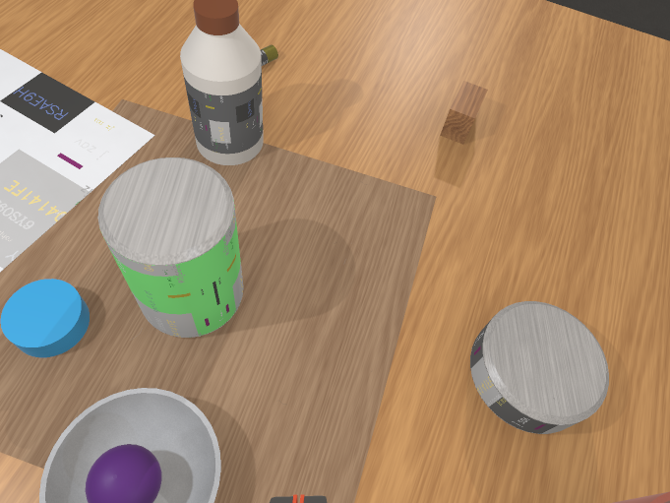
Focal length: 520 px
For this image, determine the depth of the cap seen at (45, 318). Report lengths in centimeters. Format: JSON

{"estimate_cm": 34.1}

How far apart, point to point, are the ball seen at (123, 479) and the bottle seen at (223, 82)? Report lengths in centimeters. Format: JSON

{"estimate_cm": 26.1}

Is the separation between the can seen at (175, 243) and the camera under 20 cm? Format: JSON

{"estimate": false}

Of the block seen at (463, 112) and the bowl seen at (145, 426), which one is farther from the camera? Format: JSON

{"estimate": "block"}

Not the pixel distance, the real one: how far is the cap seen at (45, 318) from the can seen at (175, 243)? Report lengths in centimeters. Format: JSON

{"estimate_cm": 13.3}

